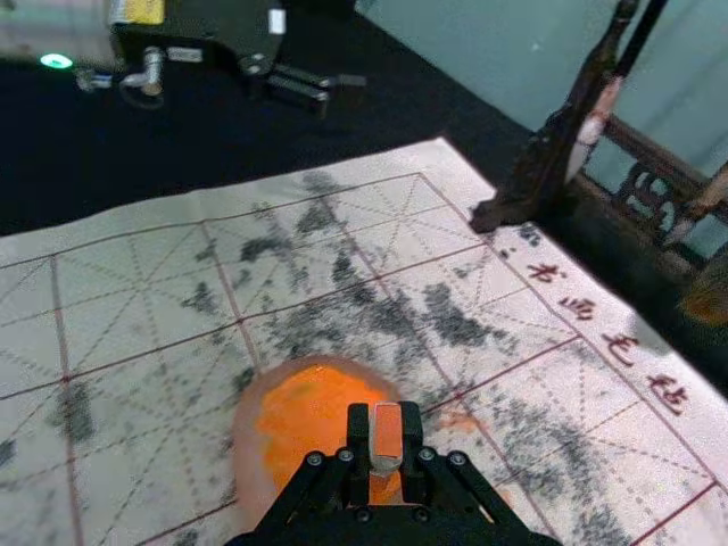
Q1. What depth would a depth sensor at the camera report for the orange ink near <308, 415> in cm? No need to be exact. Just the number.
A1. 23

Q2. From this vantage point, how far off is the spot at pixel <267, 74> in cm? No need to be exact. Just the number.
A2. 26

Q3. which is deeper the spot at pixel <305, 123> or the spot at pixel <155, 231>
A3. spot at pixel <305, 123>

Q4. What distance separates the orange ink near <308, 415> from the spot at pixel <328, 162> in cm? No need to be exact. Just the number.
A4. 25

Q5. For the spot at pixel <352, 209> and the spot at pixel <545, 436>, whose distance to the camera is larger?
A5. spot at pixel <352, 209>

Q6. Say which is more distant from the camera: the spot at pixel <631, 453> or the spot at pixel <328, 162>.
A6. spot at pixel <328, 162>

